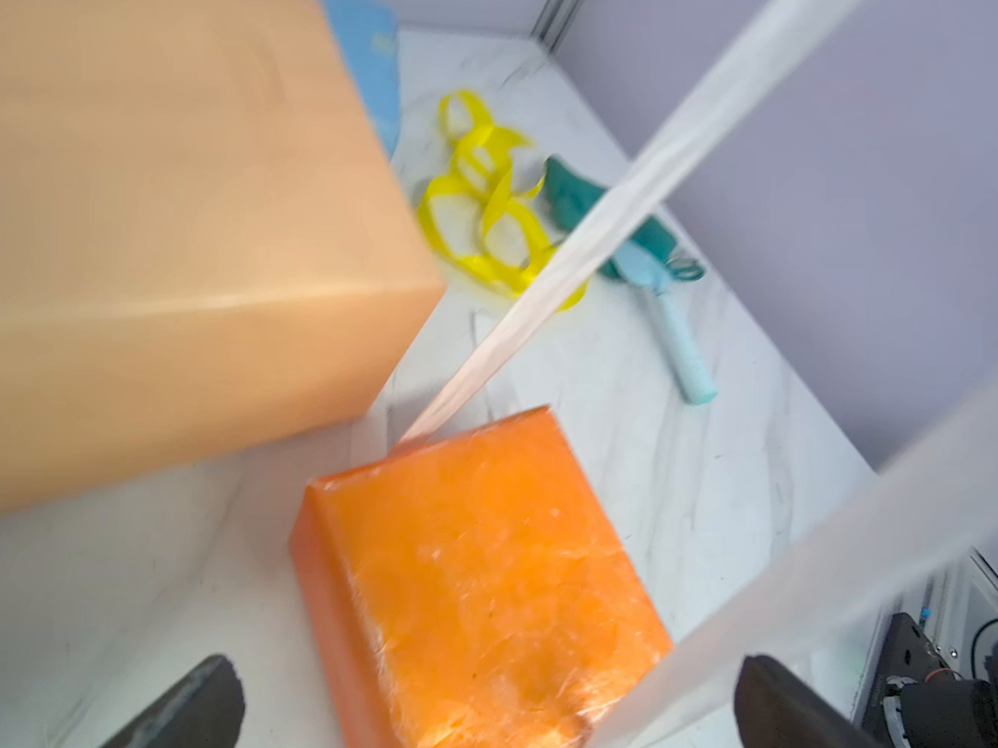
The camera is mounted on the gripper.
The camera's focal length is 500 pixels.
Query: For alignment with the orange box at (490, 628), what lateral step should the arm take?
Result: About 0.3 centimeters to the left, I think.
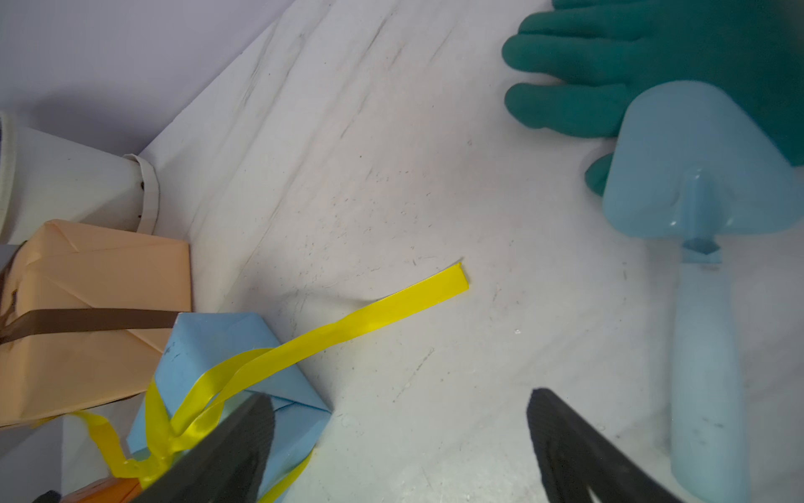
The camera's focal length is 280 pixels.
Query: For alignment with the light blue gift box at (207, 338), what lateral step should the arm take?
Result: About 16.2 centimeters to the left, I think.
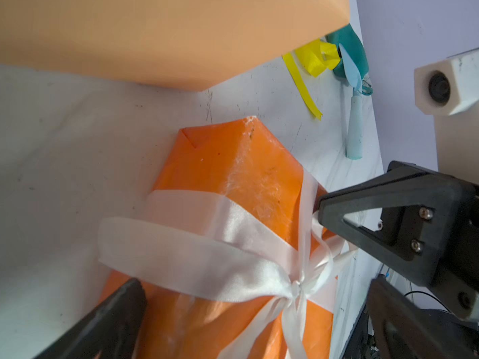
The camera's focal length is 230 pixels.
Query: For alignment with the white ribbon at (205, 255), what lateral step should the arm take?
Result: About 2.2 centimeters to the left, I think.
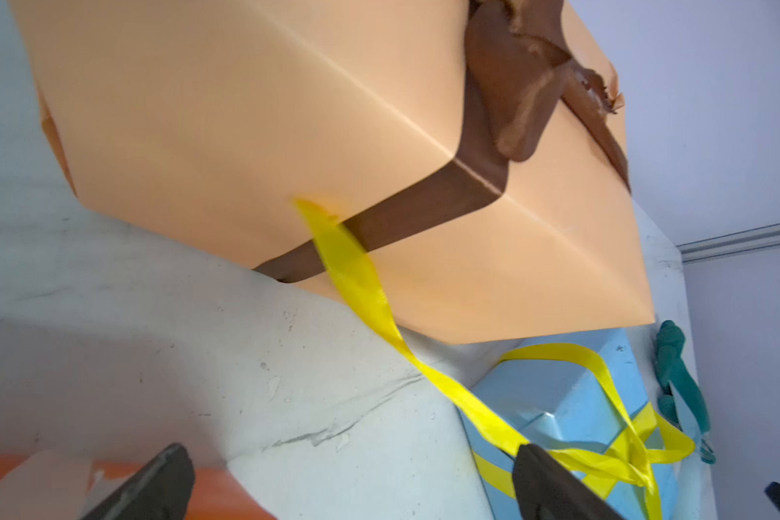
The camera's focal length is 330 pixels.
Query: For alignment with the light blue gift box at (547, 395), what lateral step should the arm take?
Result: About 12.5 centimeters to the right, I think.
